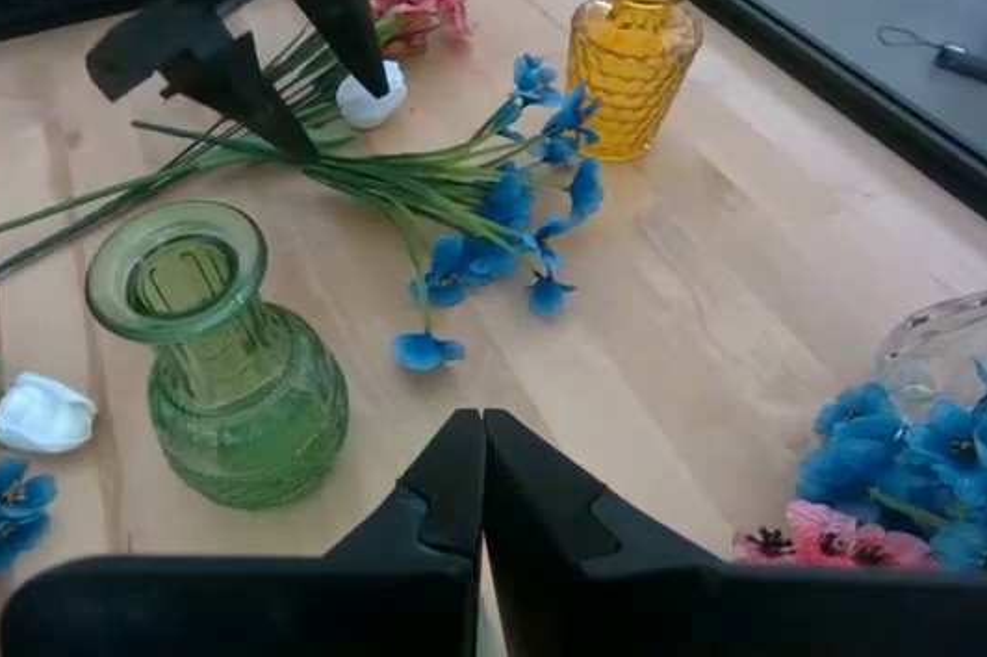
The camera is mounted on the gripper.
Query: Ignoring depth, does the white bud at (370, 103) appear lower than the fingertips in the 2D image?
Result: no
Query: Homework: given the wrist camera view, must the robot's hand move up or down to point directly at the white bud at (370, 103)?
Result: up
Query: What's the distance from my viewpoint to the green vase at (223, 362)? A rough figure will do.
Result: 184 mm
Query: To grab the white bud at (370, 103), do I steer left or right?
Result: left
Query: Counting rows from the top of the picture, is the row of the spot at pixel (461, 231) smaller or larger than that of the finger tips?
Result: smaller
